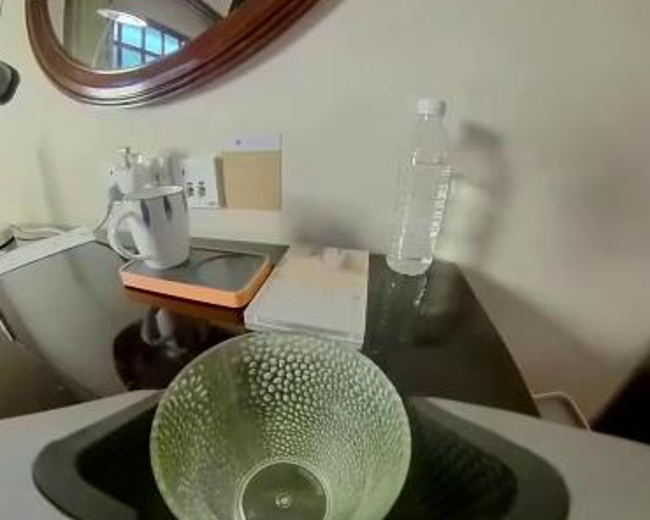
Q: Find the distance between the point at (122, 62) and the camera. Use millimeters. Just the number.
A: 321
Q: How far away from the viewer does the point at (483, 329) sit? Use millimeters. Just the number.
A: 261
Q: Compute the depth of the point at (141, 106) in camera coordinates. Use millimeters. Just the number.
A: 360
